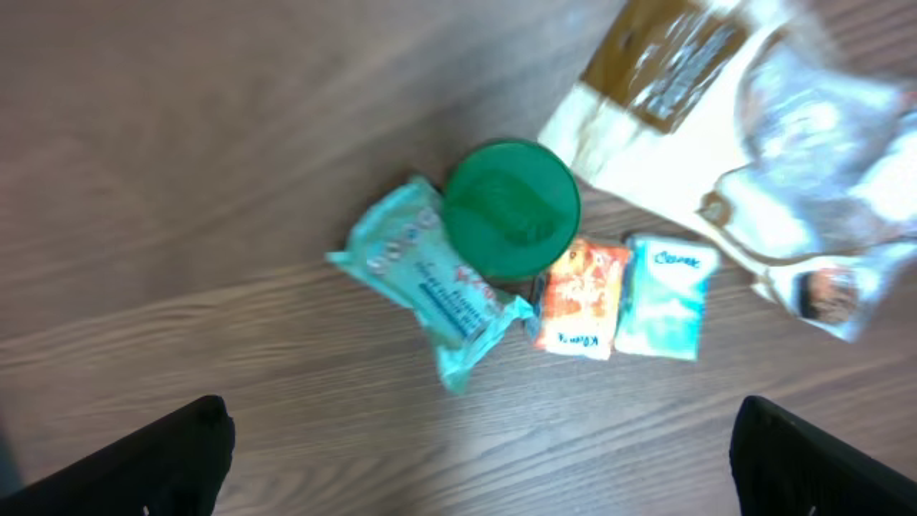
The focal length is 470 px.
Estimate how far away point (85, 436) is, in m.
0.375
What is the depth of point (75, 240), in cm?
32.9
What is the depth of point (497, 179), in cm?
21.7
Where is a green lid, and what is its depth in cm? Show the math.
Location: (510, 209)
Endpoints: (512, 141), (512, 278)
Size in the image = 278 - 141 = 137 px
Physical size ≈ 6.6 cm
Depth = focal length * physical size / size in the image = 470 * 6.6 / 137 = 22.6 cm
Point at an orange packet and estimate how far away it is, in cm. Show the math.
Location: (578, 291)
Endpoints: (567, 354), (588, 241)
Size in the image = sqrt((588 - 567)^2 + (354 - 241)^2) = 115 px
Physical size ≈ 7.4 cm
Depth = focal length * physical size / size in the image = 470 * 7.4 / 115 = 30.2 cm
